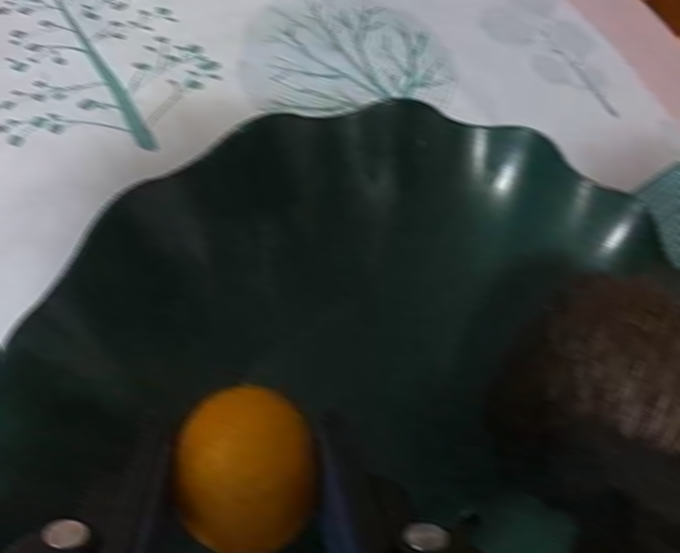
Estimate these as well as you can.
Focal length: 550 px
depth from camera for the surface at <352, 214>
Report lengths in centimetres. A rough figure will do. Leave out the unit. 16
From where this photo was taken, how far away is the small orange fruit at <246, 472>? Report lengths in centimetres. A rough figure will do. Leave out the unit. 10
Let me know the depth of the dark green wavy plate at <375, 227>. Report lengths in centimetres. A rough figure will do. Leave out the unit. 16
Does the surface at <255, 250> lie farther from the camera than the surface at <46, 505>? Yes.
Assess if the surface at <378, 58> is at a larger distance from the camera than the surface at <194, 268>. Yes.
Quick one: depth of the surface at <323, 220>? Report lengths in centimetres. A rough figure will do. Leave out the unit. 16
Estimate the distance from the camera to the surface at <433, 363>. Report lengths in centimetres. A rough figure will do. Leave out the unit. 15
